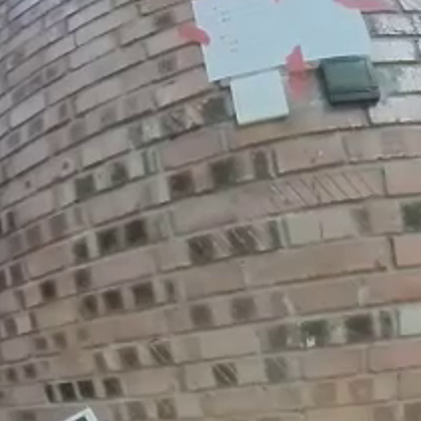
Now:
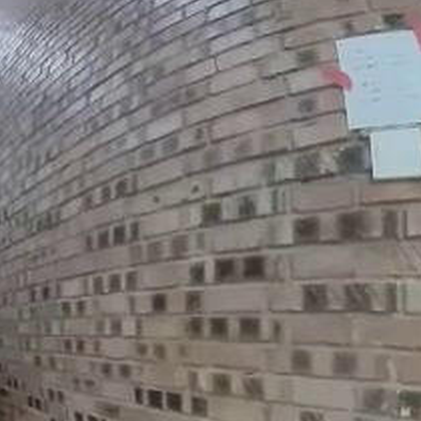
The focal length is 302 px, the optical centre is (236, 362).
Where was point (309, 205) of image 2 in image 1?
[180, 160]
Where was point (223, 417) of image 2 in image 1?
[139, 392]
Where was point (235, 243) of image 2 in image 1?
[113, 212]
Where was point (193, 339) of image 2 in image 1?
[90, 319]
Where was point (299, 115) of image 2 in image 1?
[160, 75]
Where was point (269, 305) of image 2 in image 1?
[158, 267]
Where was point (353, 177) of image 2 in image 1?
[219, 126]
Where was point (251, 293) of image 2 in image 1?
[138, 259]
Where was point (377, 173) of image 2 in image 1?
[241, 118]
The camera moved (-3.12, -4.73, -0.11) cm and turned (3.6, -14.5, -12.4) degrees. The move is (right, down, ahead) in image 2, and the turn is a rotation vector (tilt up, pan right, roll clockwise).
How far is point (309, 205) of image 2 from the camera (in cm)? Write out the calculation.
Same point in image 1: (180, 160)
Lens distortion: too large to triangulate
Depth ≈ 50.0 cm
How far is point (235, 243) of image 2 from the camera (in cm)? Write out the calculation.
Same point in image 1: (113, 212)
Lens distortion: too large to triangulate
Depth ≈ 58.0 cm
